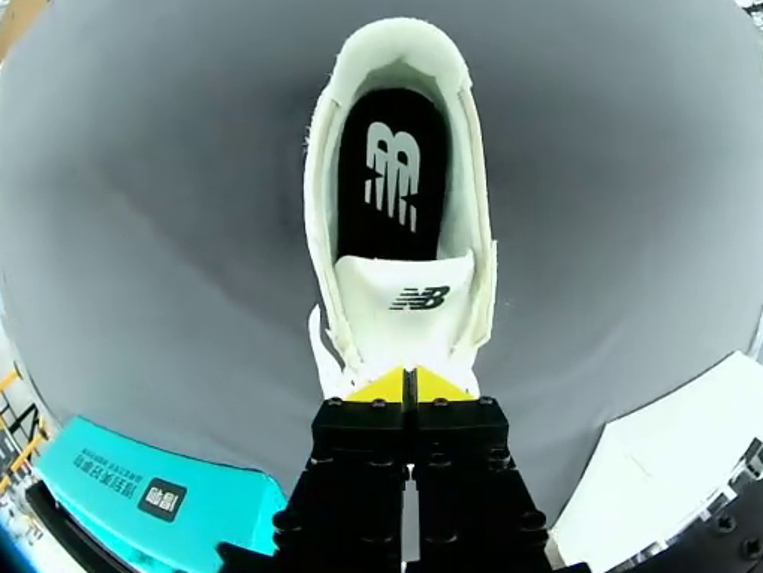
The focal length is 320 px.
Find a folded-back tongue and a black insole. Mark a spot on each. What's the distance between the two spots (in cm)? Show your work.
Folded-back tongue: at (406, 307), depth ≈ 12.1 cm
Black insole: at (392, 157), depth ≈ 16.5 cm
Offset in the image plane ≈ 7.2 cm
Depth offset = 16.5 - 12.1 = 4.4 cm
Straight-line distance = sqrt(offset in the image plane^2 + depth offset^2) = sqrt(7.2^2 + 4.4^2) = 8.4 cm
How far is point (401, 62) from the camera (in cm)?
10.5
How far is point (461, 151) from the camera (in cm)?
13.4
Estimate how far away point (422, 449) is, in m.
0.065
